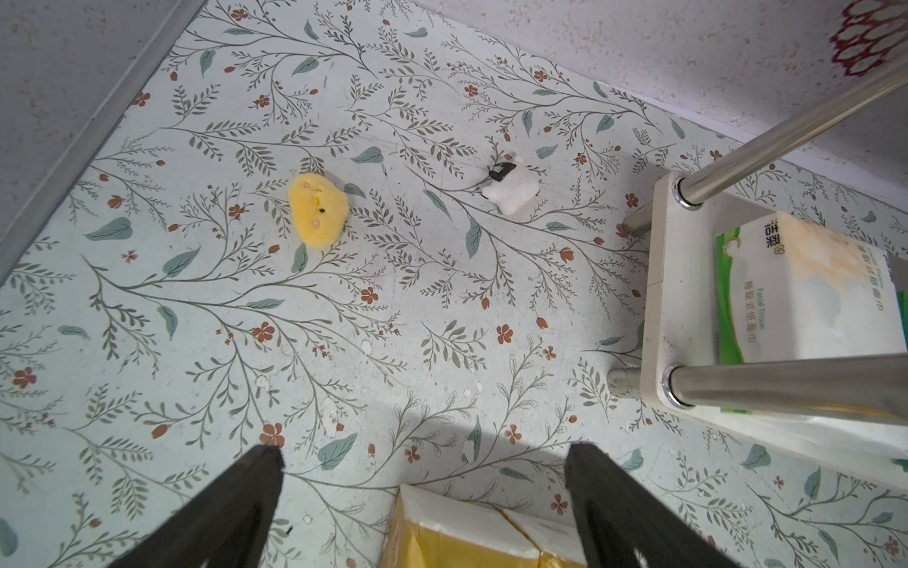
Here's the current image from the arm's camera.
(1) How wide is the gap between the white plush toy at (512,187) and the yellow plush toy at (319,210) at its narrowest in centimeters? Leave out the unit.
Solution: 12.6
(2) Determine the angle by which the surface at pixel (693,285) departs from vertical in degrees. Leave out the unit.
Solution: 87
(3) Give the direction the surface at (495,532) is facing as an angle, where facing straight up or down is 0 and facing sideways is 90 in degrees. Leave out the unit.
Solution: 90
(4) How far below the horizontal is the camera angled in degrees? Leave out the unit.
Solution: 71
